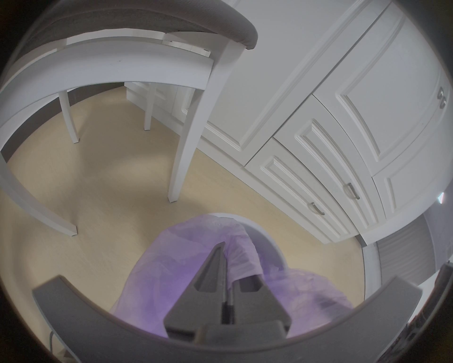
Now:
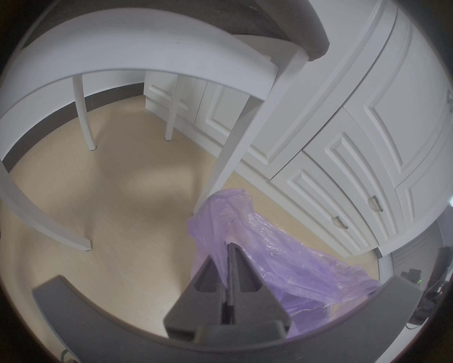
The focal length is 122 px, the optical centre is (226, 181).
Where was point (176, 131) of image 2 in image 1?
[154, 121]
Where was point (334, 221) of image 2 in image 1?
[309, 207]
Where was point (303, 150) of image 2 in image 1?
[273, 137]
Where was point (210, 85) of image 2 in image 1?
hidden
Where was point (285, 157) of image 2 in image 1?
[257, 143]
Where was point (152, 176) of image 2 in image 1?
[130, 165]
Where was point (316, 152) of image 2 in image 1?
[286, 138]
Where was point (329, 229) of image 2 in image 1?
[305, 215]
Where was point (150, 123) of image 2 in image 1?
[130, 114]
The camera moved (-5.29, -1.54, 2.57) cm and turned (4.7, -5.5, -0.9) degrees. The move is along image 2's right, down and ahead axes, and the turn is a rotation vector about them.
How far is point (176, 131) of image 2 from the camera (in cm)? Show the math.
Same point in image 1: (154, 121)
Lens distortion: too large to triangulate
Depth: about 56.0 cm
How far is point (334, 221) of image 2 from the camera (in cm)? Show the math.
Same point in image 1: (309, 207)
Lens distortion: too large to triangulate
Depth: about 43.5 cm
